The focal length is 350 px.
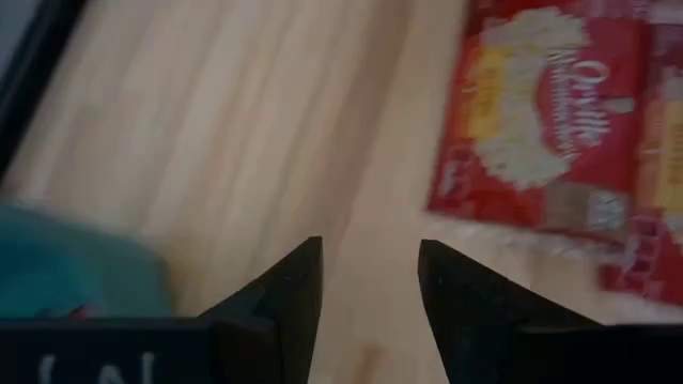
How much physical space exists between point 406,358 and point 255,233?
0.393 feet

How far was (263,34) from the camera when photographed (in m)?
0.262

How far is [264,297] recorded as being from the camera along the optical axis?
66 mm

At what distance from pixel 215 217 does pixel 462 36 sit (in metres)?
0.206

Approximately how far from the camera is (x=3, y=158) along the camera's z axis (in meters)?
0.273

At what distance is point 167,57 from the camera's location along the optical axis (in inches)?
10.76

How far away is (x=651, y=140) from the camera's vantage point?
0.188m

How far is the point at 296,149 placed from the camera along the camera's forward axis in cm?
23.6

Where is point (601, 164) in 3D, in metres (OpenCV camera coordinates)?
(0.145, -0.016, 0.190)

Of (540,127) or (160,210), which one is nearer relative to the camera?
(540,127)

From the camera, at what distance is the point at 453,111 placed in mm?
220

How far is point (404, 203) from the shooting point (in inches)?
8.48

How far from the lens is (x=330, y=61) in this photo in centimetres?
24.7

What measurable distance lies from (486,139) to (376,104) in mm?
74

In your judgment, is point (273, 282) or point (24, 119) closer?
point (273, 282)

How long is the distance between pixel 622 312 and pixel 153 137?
32.0cm

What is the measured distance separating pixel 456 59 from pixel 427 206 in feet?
0.332

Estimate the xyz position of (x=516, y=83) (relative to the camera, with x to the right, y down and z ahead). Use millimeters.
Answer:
(108, -67, 212)

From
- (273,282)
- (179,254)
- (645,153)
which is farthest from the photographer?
(179,254)

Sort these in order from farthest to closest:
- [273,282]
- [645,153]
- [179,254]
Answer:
1. [179,254]
2. [645,153]
3. [273,282]

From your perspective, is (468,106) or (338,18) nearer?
(468,106)

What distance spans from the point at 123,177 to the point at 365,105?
0.184m

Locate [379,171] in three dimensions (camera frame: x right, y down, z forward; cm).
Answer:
(2.5, -1.3, 22.3)
